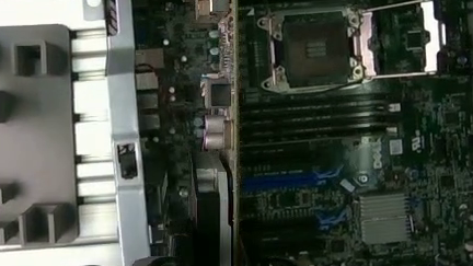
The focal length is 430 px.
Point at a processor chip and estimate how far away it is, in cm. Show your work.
Pixel: (316, 46)
Endpoints: (284, 53), (349, 53)
Apparent size = 349 - 284 = 65 px
Real size ≈ 5.9 cm
Depth = focal length · real size / apparent size = 430 · 5.9 / 65 = 39.0 cm
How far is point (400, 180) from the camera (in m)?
0.394
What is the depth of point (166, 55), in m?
0.390
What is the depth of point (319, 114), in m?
0.391
